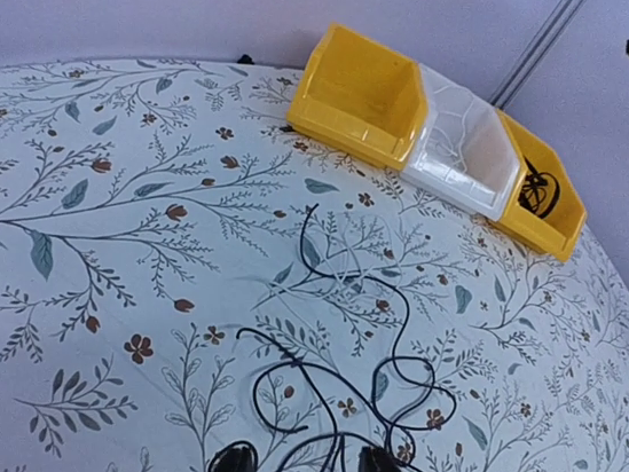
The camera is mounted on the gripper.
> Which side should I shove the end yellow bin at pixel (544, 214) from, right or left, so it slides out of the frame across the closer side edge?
left
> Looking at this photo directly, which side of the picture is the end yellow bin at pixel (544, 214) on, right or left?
right
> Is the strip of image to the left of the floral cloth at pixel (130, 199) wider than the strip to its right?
no
